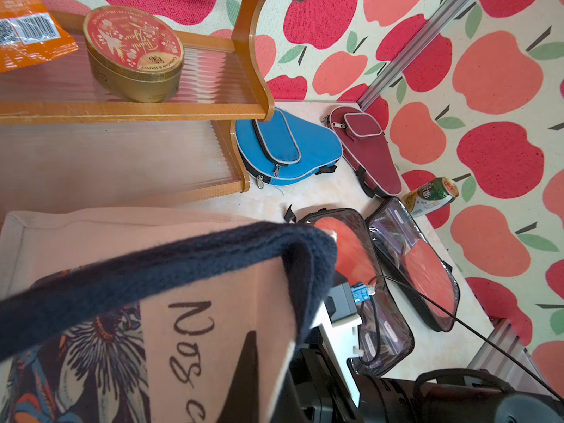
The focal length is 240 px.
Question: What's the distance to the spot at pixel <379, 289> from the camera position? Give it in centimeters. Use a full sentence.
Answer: The z-distance from the camera to the spot at pixel <379, 289> is 49.1cm.

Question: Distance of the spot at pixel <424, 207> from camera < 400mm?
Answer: No.

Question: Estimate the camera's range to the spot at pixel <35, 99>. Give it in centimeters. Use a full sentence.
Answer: The estimated depth of the spot at pixel <35, 99> from the camera is 19.6cm.

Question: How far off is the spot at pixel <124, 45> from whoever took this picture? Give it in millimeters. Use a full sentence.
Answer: Along the camera's viewing axis, the spot at pixel <124, 45> is 223mm out.

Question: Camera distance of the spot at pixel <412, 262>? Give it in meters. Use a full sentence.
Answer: The estimated depth of the spot at pixel <412, 262> from the camera is 0.568m.

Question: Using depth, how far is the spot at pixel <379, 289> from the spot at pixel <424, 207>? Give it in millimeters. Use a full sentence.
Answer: The vector from the spot at pixel <379, 289> to the spot at pixel <424, 207> has a length of 270mm.

